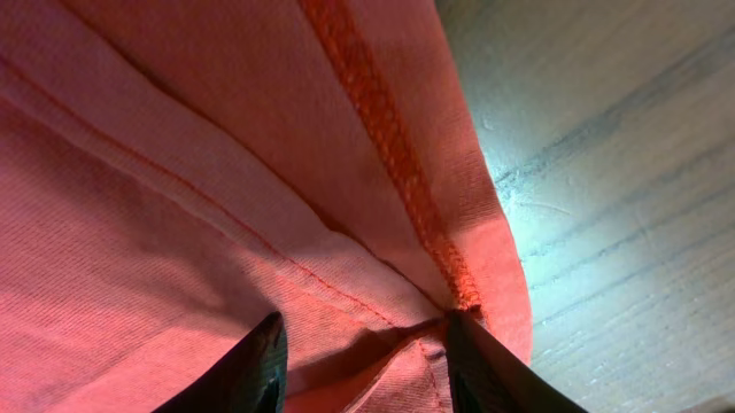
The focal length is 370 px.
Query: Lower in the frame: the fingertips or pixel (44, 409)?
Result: pixel (44, 409)
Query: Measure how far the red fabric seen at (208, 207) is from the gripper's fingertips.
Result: 51 millimetres
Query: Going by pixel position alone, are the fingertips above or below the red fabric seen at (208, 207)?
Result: below
